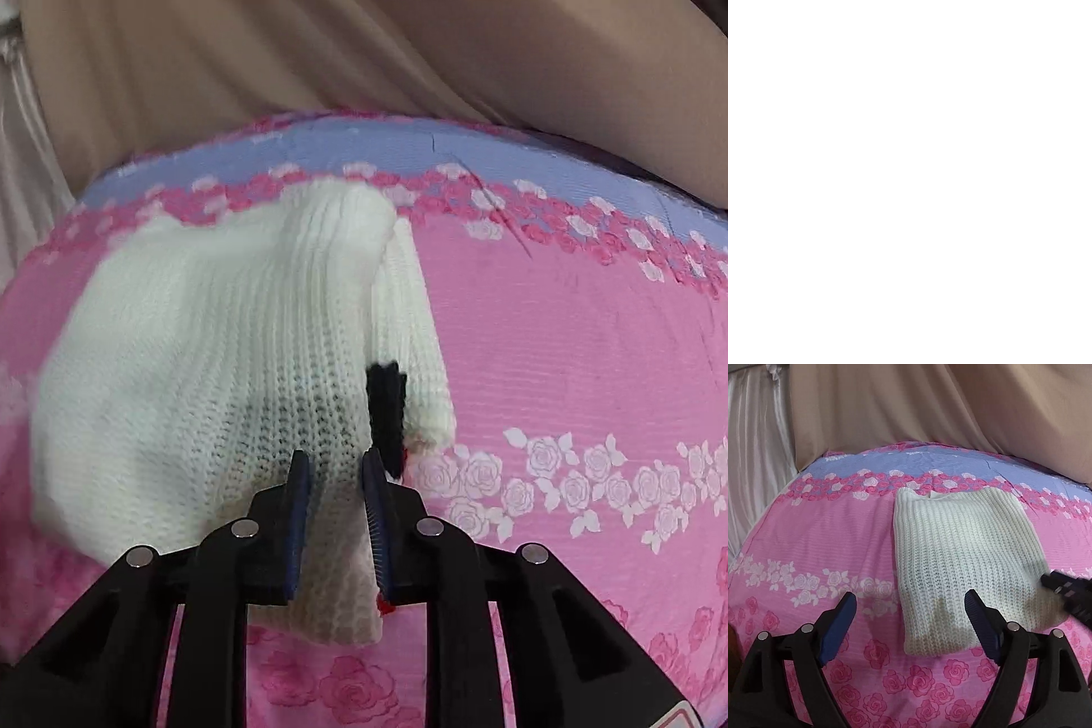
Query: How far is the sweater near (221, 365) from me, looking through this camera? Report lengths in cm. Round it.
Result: The camera is 14 centimeters from the sweater near (221, 365).
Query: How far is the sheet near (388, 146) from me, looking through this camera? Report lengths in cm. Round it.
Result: Looks like 38 centimeters.
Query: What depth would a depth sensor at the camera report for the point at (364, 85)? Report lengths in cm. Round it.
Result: It's about 43 centimeters away.
